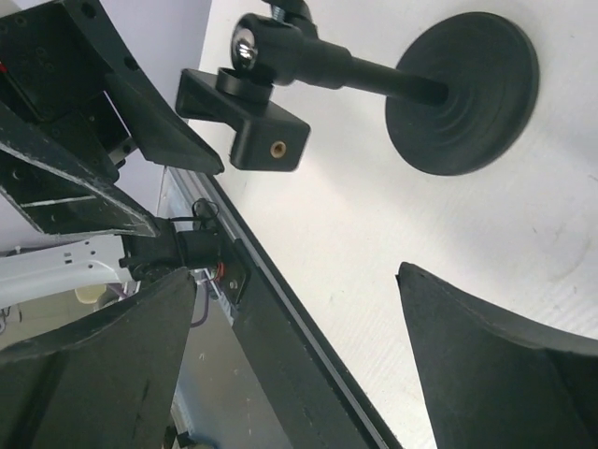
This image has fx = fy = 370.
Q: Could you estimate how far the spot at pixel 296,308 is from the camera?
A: 44.9 cm
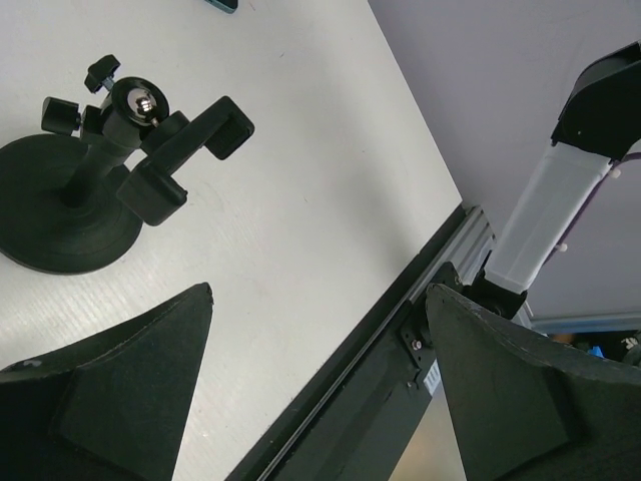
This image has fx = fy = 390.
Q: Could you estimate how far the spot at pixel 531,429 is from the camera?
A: 7.5 cm
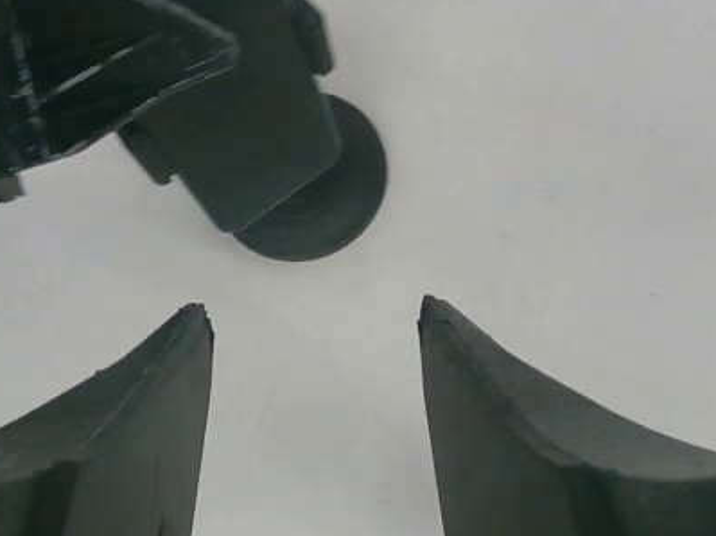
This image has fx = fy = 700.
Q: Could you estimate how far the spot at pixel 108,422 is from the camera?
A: 8.5 cm
